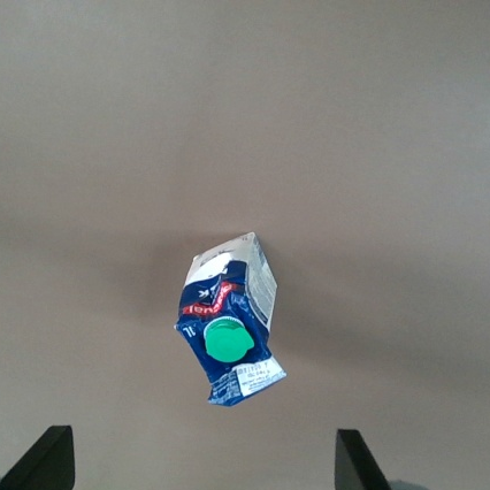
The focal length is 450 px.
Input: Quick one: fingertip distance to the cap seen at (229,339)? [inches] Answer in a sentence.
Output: The straight-line distance between the gripper tips and the cap seen at (229,339) is 6.0 inches.
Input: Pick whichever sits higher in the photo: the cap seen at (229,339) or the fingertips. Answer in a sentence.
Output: In the photo, the cap seen at (229,339) appears higher than the fingertips.
